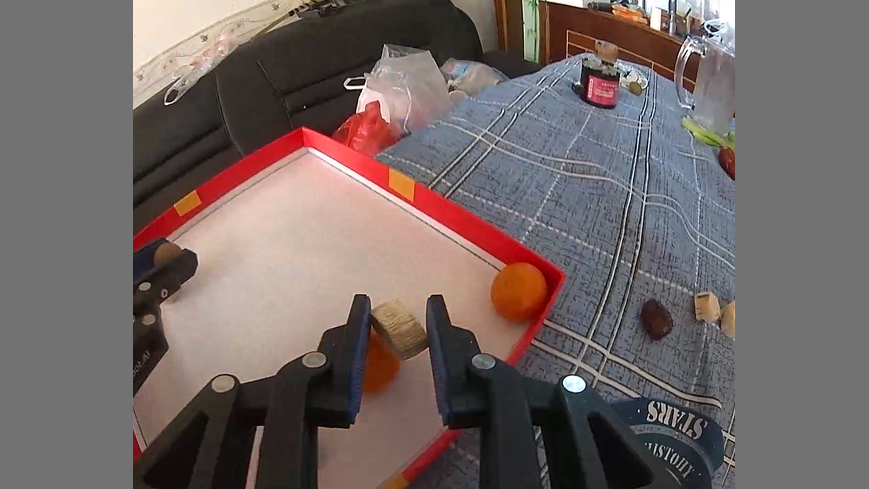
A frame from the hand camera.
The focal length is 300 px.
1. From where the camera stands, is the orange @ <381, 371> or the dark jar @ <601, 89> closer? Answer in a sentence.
The orange is nearer the lens.
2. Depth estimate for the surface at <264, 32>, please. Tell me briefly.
Somewhere near 745 millimetres.
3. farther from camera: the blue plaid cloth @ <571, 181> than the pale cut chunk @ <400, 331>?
Yes
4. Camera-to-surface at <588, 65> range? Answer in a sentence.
That's 314 millimetres.
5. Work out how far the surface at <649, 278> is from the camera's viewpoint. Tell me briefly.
Around 173 millimetres.
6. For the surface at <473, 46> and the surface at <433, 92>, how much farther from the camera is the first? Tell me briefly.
412 millimetres.
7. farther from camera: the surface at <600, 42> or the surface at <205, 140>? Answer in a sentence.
The surface at <205, 140> is farther.
